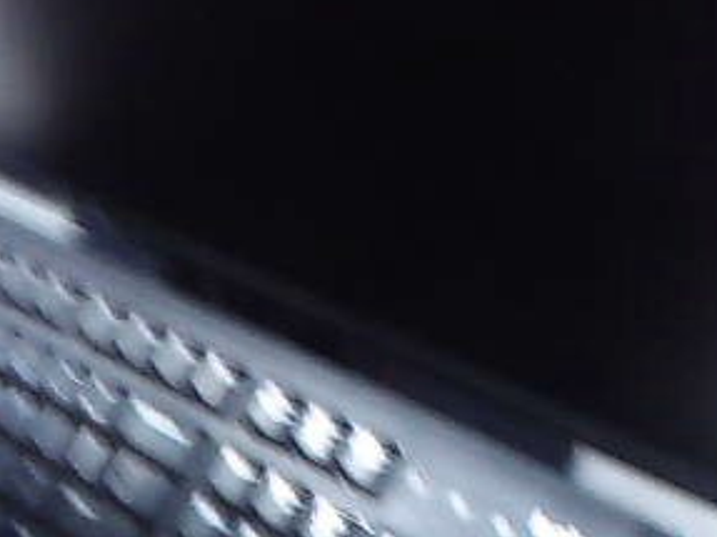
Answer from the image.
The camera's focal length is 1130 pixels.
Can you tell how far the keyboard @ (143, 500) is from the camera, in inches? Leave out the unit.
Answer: 15.6
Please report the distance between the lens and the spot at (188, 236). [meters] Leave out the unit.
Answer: 0.333
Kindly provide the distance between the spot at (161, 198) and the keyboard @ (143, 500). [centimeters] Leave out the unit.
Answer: 12.6
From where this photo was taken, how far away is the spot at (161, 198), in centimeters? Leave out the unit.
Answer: 32.7
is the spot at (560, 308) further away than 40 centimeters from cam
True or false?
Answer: false
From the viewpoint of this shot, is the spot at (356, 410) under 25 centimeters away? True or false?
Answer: false
